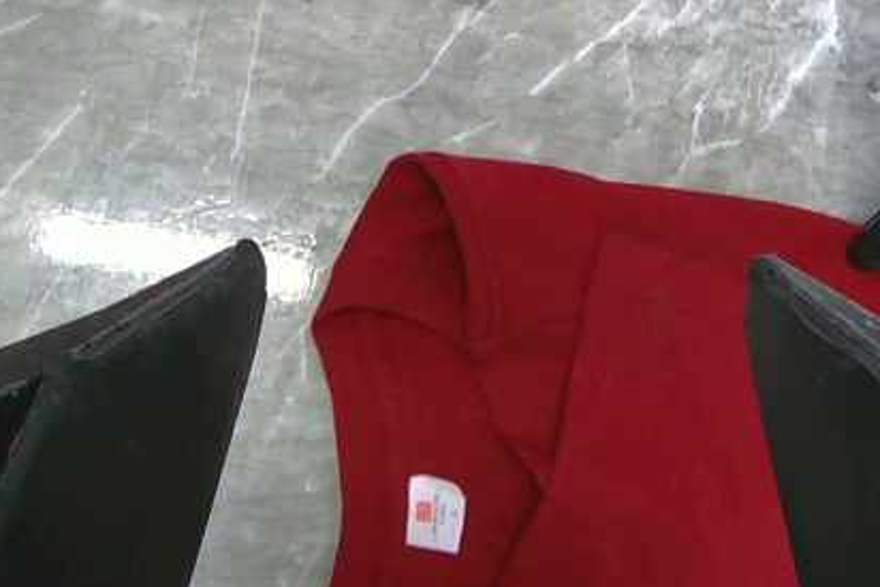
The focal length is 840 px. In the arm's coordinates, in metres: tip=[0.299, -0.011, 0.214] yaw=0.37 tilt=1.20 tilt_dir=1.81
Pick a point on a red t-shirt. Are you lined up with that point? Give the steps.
Red t-shirt: at (530, 338)
Where the gripper would land if lowered straight down: (360, 352)
Error right in the picture ≈ 0.070 m
Error up in the picture ≈ 0.009 m
Picture right, in the arm's axes = (cos(yaw), sin(yaw)) = (cos(0.37), sin(0.37)) = (0.932, 0.362)
Picture up, in the arm's axes = (-sin(yaw), cos(yaw)) = (-0.362, 0.932)
Move = error right × picture right + error up × picture up = 0.070 × (0.932, 0.362) + 0.009 × (-0.362, 0.932) = (0.062, 0.034) m
Goal = tip + move = (0.299, -0.011) + (0.062, 0.034) = (0.361, 0.023) m
Length of the move = √(0.062² + 0.034²) = 0.071 m
Lined up (within 0.02 m)? 0.071 ≥ 0.02, so no
